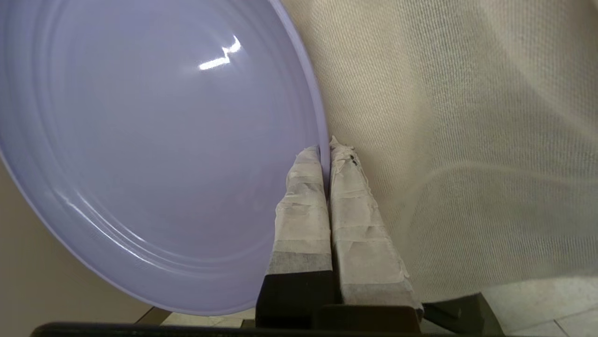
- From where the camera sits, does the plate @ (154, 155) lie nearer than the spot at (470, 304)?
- yes
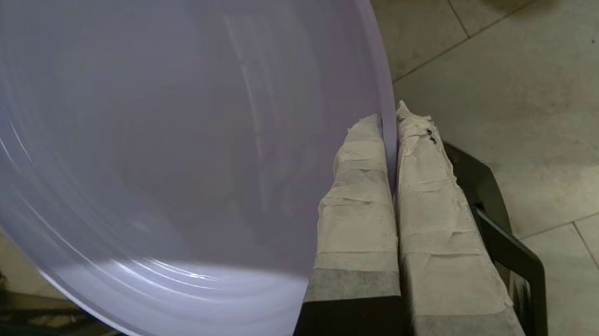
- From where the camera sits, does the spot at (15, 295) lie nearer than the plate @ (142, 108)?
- no
